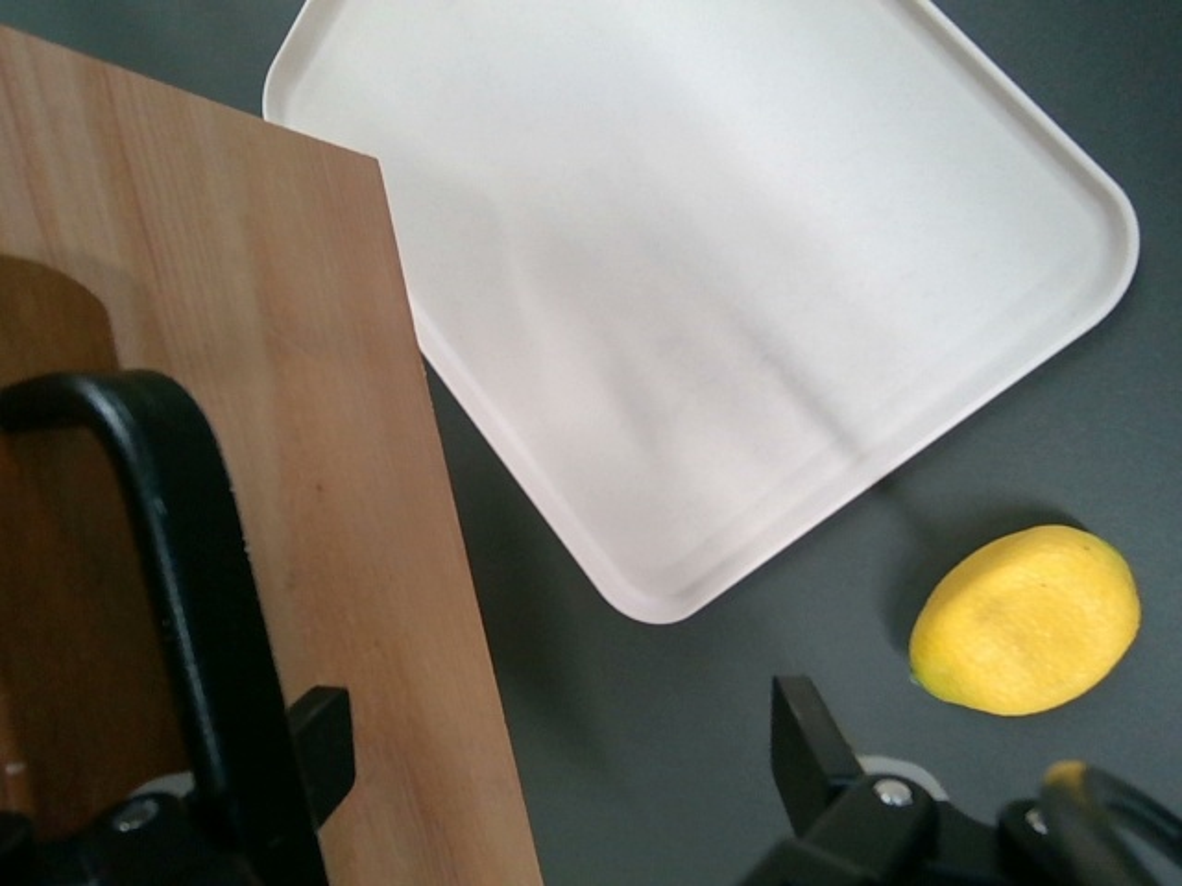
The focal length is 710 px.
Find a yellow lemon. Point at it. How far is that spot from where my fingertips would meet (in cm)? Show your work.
Where the fingertips would meet: at (555, 687), depth ≈ 15.5 cm
Yellow lemon: at (1037, 617), depth ≈ 25.0 cm
Forward = object depth - fingertip depth = 25.0 - 15.5 = 9.5 cm
Right of the fingertips ≈ 16.4 cm
Down from the fingertips ≈ 0.8 cm
Distance = sqrt(forward^2 + right^2 + down^2) = sqrt(9.5^2 + 16.4^2 + 0.8^2) = 19.0 cm
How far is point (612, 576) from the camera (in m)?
0.36
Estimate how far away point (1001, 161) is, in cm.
26.6
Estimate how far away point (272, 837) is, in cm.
10.7
